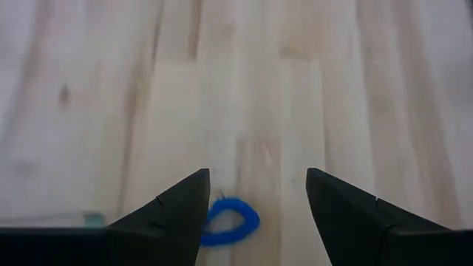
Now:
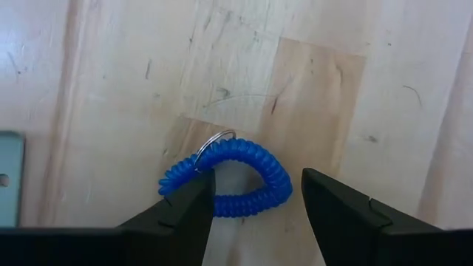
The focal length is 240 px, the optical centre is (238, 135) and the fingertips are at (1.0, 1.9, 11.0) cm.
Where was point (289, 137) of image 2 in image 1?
[251, 187]
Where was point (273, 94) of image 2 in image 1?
[238, 167]
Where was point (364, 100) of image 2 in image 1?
[284, 162]
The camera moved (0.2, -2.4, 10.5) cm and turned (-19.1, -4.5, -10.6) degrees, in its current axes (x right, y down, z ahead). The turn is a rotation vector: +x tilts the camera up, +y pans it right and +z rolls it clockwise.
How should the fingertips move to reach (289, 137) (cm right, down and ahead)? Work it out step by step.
Same point in image 1: (251, 187)
Lens distortion: small
Without the rotation = (251, 187) rotated by (19.1, 4.5, 10.6) degrees = (267, 110)
Disparity in y = 110 − 137 = -27 px
Pixels from centre = 110 − 135 = -25 px
Depth = (focal length × move down − pixels from centre × move ahead) ÷ disparity = (240 × (-2.4) − (-25) × 10.5) ÷ (-27) = (-576 − (-262.5)) ÷ (-27) = -313.5 ÷ (-27) = 11.6 cm
Right of the camera = (x − centre x) × depth ÷ focal length = (289 − 238) × 11.6 ÷ 240 = 2.5 cm
Down from the camera = (y − centre y) × depth ÷ focal length = (137 − 135) × 11.6 ÷ 240 = 0.1 cm
From the fingertips = (right, down, depth) − fingertips = (2.5, 0.1, 11.6) − (1.0, 1.9, 11.0) = (1.5, -1.8, 0.6) cm
Between the fingers? maybe
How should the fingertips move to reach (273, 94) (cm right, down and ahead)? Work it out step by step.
Same point in image 1: (238, 167)
Lens distortion: small
Without the rotation = (238, 167) rotated by (19.1, 4.5, 10.6) degrees = (259, 88)
Disparity in x = 259 − 273 = -14 px
Pixels from centre = 259 − 238 = 21 px
Depth = (focal length × move right − pixels from centre × move ahead) ÷ disparity = (240 × 0.2 − 21 × 10.5) ÷ (-14) = (48 − 220.5) ÷ (-14) = -172.5 ÷ (-14) = 12.3 cm
Right of the camera = (x − centre x) × depth ÷ focal length = (273 − 238) × 12.3 ÷ 240 = 1.8 cm
Down from the camera = (y − centre y) × depth ÷ focal length = (94 − 135) × 12.3 ÷ 240 = -2.1 cm
From the fingertips = (right, down, depth) − fingertips = (1.8, -2.1, 12.3) − (1.0, 1.9, 11.0) = (0.8, -4.0, 1.3) cm
Between the fingers? no
